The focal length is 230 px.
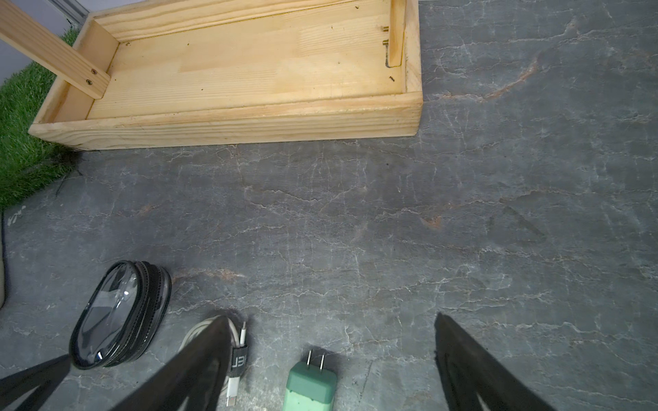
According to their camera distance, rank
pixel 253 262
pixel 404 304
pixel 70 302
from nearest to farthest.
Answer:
1. pixel 404 304
2. pixel 253 262
3. pixel 70 302

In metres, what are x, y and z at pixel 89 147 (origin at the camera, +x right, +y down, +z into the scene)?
(-0.400, -0.080, 0.381)

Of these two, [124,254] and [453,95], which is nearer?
[453,95]

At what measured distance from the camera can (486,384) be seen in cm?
6.5

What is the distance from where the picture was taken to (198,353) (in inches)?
2.88

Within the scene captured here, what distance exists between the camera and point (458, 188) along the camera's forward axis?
0.818ft

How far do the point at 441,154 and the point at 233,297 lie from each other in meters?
0.28

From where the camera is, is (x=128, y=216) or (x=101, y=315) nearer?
(x=101, y=315)

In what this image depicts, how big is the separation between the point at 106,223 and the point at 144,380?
21.2 cm

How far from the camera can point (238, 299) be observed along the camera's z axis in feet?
0.87

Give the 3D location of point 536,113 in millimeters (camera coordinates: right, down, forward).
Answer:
(229, -89, 255)

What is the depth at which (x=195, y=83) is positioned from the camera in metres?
0.38

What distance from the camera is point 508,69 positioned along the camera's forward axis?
277 millimetres

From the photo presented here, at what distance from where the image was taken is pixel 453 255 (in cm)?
23.2

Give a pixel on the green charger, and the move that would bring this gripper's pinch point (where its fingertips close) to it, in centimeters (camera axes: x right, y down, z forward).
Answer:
(309,388), offset (-1.8, 10.3, 10.6)

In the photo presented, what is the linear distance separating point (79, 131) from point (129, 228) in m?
0.16

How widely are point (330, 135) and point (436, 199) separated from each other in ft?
0.46

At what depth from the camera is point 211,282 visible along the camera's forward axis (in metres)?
0.28
